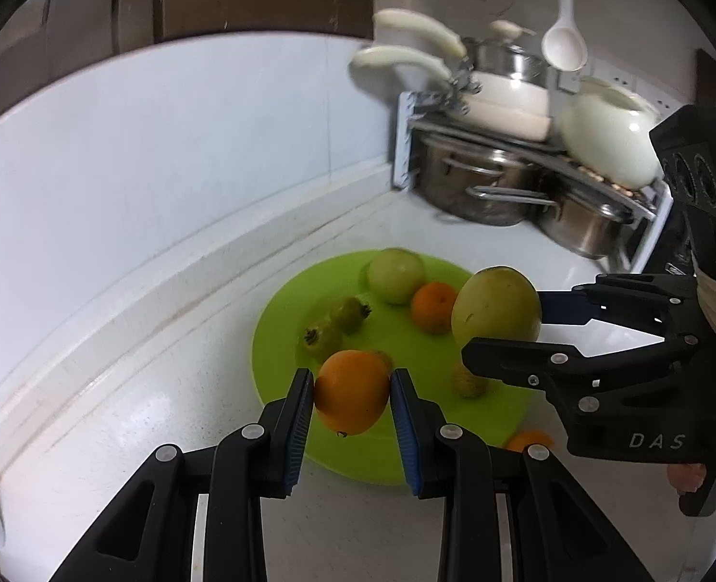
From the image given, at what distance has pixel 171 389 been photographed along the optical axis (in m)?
0.194

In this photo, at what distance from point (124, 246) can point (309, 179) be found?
22.9cm

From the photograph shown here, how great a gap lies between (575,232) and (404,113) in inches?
12.02

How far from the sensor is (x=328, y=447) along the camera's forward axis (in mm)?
156

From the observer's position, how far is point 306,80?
0.263 meters

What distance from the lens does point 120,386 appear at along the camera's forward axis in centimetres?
18.8

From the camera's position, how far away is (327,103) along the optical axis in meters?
0.304

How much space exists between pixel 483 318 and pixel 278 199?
26.6 cm

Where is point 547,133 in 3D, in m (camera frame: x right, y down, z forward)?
(0.268, -0.224, 0.310)

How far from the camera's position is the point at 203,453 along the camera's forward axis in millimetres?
66

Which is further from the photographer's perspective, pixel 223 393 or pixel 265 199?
pixel 265 199

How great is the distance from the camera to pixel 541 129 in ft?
0.995

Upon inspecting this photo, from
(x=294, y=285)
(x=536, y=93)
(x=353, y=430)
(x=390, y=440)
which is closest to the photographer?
(x=353, y=430)

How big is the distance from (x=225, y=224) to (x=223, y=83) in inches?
5.63

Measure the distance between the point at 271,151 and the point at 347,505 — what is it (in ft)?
1.050

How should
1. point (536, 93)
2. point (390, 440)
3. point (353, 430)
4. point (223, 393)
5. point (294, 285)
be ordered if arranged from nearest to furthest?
point (353, 430) < point (390, 440) < point (223, 393) < point (294, 285) < point (536, 93)

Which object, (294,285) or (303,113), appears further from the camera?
(303,113)

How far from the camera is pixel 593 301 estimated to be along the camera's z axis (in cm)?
11.9

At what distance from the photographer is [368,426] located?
0.367 feet

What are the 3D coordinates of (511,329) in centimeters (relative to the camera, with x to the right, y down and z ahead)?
(7.2, 1.8, 12.5)

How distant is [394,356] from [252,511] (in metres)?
0.183

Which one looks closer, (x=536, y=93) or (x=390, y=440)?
(x=390, y=440)

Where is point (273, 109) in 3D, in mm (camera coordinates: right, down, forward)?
(-85, -188, 254)
